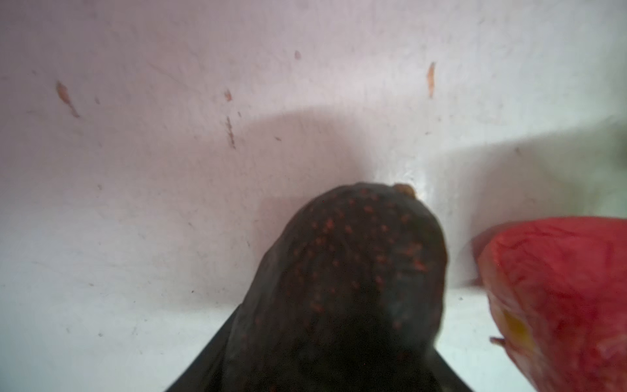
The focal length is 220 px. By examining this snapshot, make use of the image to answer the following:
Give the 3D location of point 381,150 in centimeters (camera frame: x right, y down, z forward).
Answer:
(2.3, -1.4, 7.5)

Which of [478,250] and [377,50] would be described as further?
[478,250]

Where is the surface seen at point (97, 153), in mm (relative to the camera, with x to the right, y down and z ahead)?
(-81, -14, 81)

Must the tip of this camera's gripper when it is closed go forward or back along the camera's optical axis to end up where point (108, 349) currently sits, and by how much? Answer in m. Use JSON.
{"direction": "forward", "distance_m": 0.022}

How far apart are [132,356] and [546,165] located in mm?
203

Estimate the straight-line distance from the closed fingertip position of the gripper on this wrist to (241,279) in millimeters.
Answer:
35

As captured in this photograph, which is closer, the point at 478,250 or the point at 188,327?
the point at 478,250

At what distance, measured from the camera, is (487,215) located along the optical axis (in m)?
0.08

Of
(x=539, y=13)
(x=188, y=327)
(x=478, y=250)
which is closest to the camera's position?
(x=539, y=13)

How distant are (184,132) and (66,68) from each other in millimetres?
41

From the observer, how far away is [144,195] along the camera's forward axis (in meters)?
0.09

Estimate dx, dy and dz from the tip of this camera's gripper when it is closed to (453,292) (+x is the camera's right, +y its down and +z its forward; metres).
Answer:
(0.060, -0.011, 0.000)

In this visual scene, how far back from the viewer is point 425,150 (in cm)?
7.4

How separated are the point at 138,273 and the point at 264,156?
0.08 m

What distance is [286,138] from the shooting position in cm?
7.6

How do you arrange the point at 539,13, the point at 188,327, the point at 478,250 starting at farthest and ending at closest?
the point at 188,327 > the point at 478,250 > the point at 539,13

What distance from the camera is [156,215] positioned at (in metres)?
0.09

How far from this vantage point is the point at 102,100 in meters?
0.07

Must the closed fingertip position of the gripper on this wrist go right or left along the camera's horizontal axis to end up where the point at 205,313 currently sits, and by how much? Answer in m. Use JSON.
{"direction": "left", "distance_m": 0.052}

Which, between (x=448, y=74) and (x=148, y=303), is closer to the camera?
(x=448, y=74)

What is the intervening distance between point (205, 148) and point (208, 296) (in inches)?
2.56

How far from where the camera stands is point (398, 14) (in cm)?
6.2

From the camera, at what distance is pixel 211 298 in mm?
102

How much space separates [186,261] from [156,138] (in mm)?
49

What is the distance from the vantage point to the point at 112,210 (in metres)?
0.09

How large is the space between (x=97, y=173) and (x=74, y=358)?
0.11m

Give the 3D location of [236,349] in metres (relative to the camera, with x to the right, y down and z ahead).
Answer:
(-0.022, 0.041, 0.062)
